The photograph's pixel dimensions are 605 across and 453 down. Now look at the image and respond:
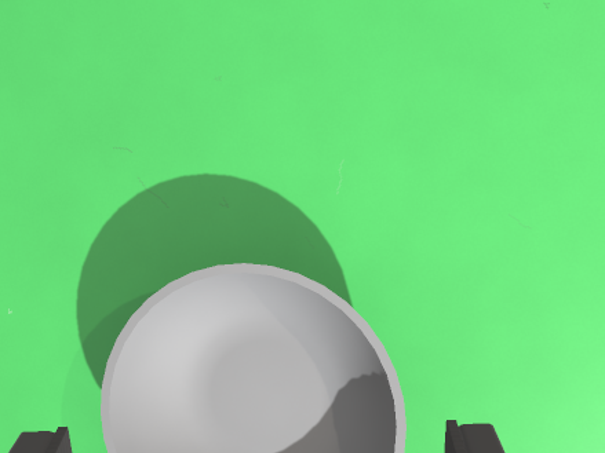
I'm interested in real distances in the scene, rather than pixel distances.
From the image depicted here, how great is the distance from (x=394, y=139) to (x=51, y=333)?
145 mm

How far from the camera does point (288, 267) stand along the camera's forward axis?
10.05 inches

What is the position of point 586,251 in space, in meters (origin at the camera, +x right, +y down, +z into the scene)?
(0.092, 0.008, 0.236)

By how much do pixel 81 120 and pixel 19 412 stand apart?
4.43 inches

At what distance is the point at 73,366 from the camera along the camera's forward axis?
0.274m

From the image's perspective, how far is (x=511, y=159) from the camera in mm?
238

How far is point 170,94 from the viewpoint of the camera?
0.258 metres

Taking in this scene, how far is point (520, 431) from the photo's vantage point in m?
0.245

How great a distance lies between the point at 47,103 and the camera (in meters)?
0.267

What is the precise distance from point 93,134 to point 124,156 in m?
0.014

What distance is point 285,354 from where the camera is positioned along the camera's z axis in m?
0.254

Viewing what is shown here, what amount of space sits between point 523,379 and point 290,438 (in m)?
0.082

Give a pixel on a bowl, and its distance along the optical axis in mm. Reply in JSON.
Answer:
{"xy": [252, 412], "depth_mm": 258}

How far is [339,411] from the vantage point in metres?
0.252

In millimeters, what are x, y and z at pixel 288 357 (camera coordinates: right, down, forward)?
(-5, 45, 254)
